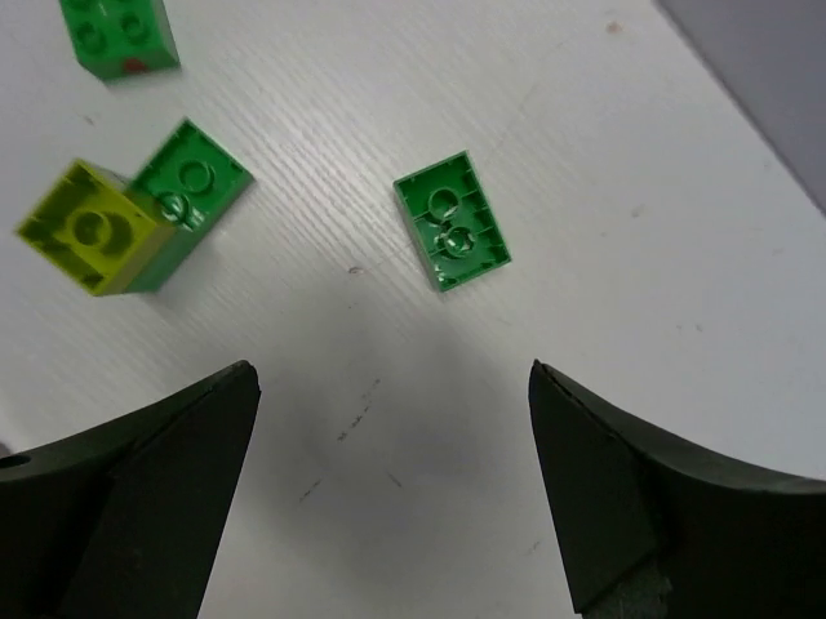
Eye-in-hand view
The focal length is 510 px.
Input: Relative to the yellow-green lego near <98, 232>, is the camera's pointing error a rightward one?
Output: yes
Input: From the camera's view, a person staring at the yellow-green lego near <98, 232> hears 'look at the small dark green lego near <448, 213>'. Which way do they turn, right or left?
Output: right
